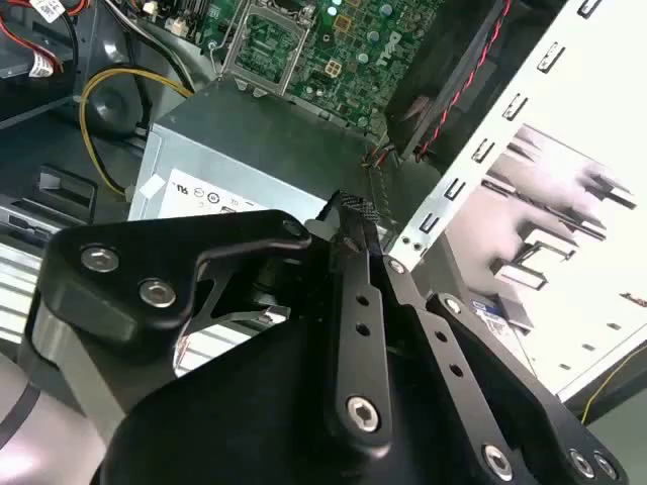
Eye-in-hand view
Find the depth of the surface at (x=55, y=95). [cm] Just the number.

30.4

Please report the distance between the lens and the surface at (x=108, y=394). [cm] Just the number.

6.4

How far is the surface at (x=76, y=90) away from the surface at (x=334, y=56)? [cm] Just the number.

21.2

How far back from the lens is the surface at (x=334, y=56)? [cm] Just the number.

30.6

